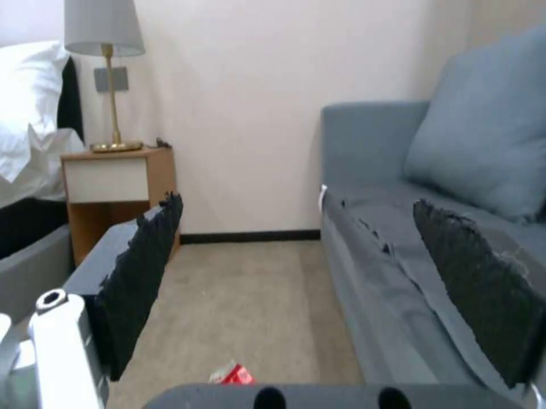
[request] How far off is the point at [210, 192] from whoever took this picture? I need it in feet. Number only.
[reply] 5.3
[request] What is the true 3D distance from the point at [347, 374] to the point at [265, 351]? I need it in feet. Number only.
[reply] 0.8
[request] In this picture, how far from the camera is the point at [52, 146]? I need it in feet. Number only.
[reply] 4.2
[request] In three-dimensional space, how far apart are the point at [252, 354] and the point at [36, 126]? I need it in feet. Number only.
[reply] 4.0
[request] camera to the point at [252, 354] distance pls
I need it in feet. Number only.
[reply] 2.8
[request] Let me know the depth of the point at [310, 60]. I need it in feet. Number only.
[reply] 4.8
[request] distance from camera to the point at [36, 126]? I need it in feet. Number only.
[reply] 4.0
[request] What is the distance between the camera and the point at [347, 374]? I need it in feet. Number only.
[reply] 2.6
